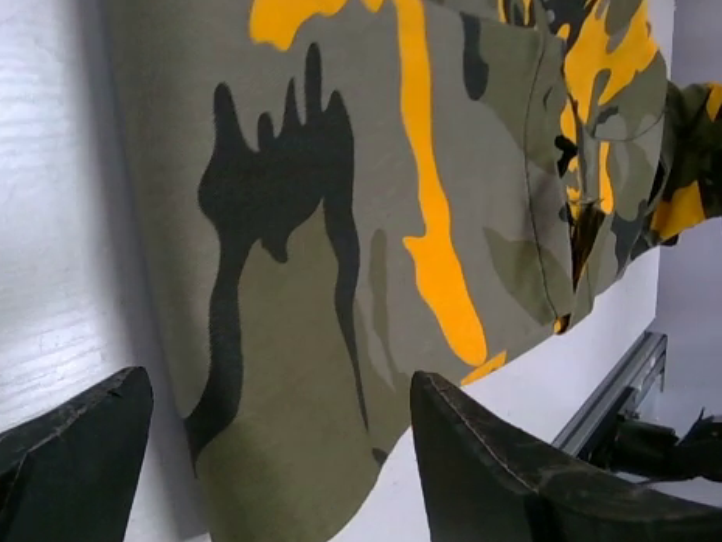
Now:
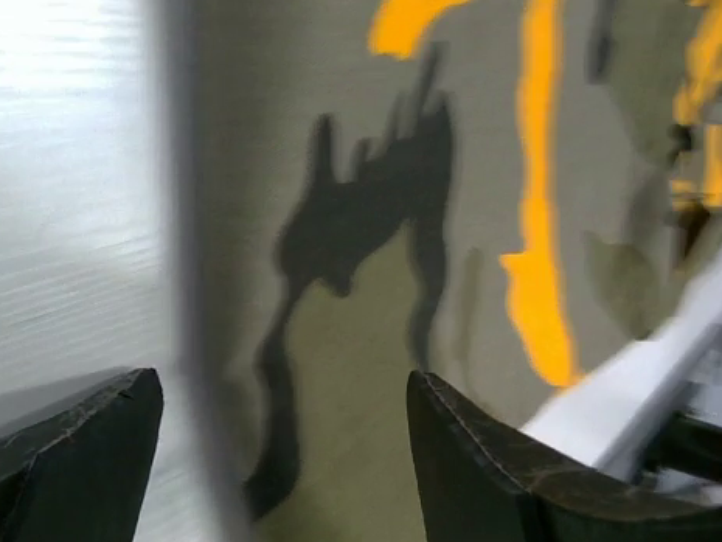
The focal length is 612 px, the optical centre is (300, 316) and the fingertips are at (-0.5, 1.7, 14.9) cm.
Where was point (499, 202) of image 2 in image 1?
[395, 191]
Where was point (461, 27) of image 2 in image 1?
[335, 34]
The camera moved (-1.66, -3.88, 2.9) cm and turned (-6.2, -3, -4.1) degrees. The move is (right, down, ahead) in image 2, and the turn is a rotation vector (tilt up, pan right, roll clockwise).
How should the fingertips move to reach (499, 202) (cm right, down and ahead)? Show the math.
Same point in image 1: (395, 191)
Lens distortion: small
With the camera's turn undone = (395, 191) rotated by (6.2, 3, 4.1) degrees = (443, 127)
Parallax in y = 127 - 202 = -75 px
Pixels from centre = 127 - 316 = -189 px
Depth = (focal length × move down - pixels from centre × move ahead) / parallax = (612 × (-3.88) - (-189) × 2.9) / (-75) = (-2374.56 - (-548.1)) / (-75) = -1826.46 / (-75) = 24.4 cm
Right of the camera = (x - centre x) × depth / focal length = (499 - 300) × 24.4 / 612 = 7.9 cm
Down from the camera = (y - centre y) × depth / focal length = (202 - 316) × 24.4 / 612 = -4.5 cm
From the fingertips = (right, down, depth) - fingertips = (7.9, -4.5, 24.4) - (-0.5, 1.7, 14.9) = (8.4, -6.2, 9.5) cm
Would closing now pinch that exact spot? no
